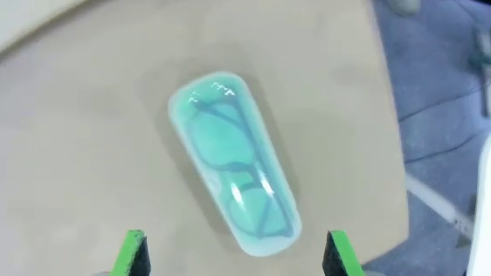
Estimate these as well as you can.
The physical width of the mint-green case comes out to 2.4 in.
Relative to the camera, the mint-green case sits at a depth of 9.8 in.
